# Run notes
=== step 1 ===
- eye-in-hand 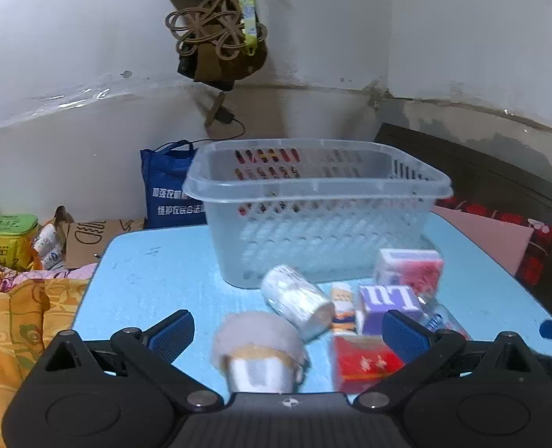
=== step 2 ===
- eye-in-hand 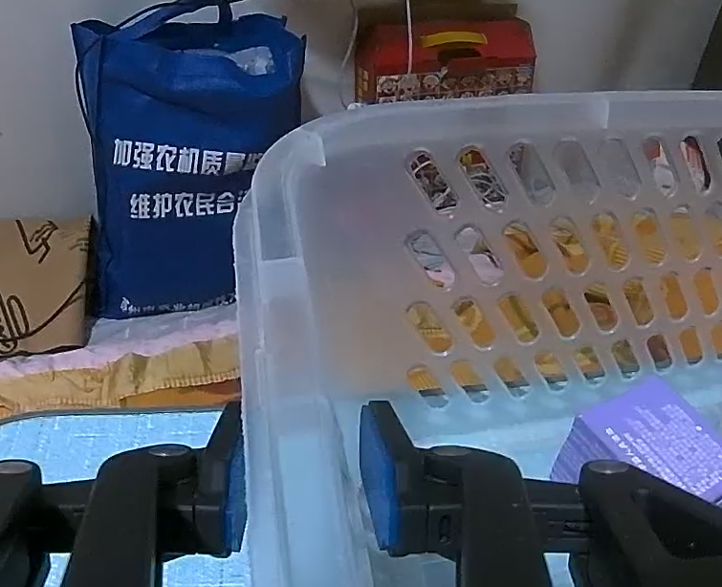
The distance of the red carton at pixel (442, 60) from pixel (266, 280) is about 82 cm.
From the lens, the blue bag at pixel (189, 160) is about 73 cm away.
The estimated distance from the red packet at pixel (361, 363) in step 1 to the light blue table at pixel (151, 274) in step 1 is 25 cm.
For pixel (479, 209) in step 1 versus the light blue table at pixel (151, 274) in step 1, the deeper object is pixel (479, 209) in step 1.
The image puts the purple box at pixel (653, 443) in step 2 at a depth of 19 cm.
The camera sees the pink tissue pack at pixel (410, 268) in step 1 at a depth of 26 cm.
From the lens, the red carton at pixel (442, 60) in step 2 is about 90 cm away.
